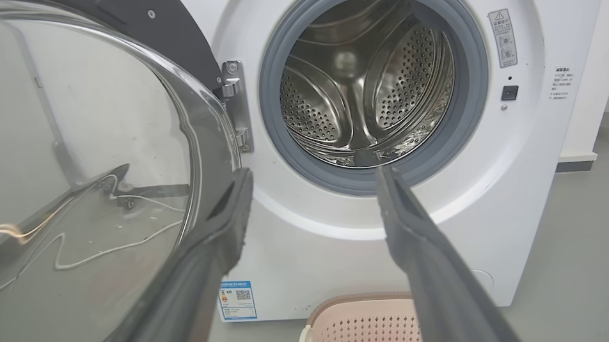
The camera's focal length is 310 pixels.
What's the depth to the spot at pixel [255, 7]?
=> Depth: 41.7 centimeters.
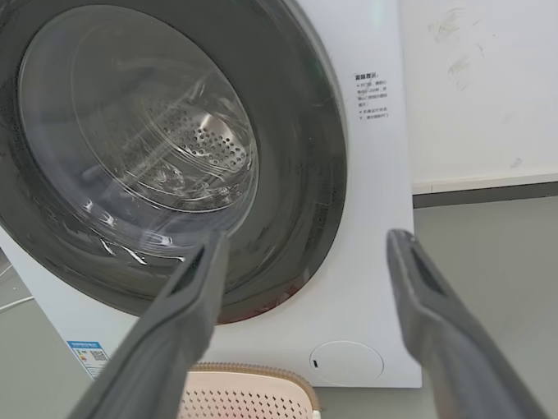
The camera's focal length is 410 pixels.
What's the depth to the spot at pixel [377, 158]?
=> Depth: 43.7 centimeters.
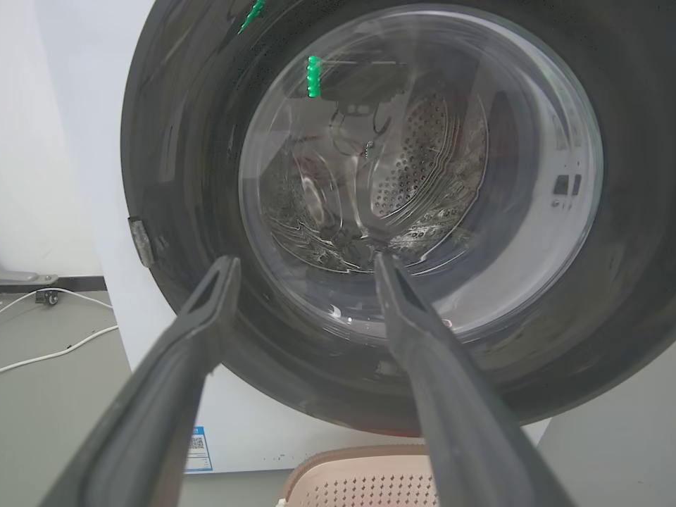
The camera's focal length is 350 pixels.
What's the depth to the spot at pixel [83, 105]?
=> Depth: 27.7 centimeters.
